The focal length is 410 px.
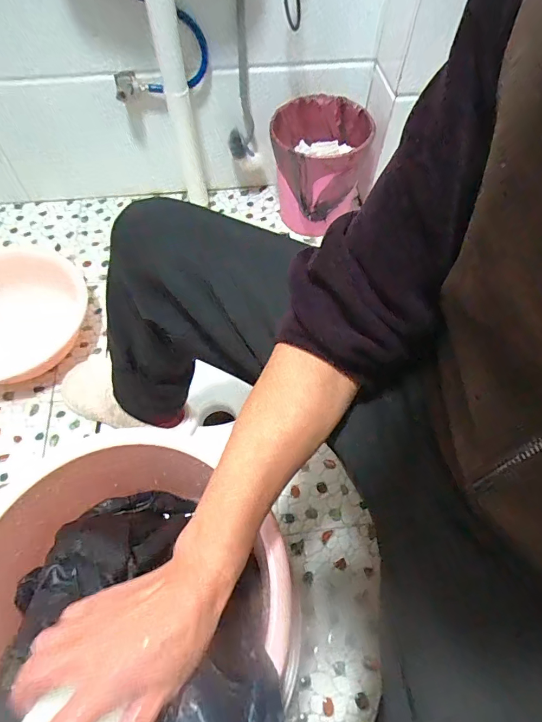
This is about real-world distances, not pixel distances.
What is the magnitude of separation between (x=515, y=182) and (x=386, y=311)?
0.363 ft

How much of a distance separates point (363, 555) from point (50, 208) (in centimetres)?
107.0

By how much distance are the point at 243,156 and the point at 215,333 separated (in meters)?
0.73

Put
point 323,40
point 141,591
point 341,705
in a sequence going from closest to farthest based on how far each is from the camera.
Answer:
point 141,591 → point 341,705 → point 323,40

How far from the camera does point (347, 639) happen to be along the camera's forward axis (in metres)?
0.62

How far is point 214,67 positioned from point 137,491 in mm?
820

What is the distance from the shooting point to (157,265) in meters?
0.43

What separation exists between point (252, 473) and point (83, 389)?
0.59 meters

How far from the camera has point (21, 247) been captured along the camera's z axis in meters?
1.00

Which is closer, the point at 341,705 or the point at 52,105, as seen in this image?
the point at 341,705

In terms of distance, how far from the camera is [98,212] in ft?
3.50

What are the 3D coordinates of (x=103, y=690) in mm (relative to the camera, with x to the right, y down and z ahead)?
(-110, 216, 271)

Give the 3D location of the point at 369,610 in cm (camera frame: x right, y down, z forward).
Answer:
(15.3, 38.7, 64.1)

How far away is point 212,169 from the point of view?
1.27 m

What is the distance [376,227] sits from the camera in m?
0.26

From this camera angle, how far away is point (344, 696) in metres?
0.59

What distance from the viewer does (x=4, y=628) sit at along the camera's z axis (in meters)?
0.42

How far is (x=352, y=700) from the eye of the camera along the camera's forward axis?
0.59 meters

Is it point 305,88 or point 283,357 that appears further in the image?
point 305,88

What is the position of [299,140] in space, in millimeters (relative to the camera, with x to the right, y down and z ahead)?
(66, -501, 939)

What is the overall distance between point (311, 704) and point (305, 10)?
43.45 inches

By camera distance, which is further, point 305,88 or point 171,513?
point 305,88

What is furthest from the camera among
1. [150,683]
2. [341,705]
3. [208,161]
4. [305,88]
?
[208,161]
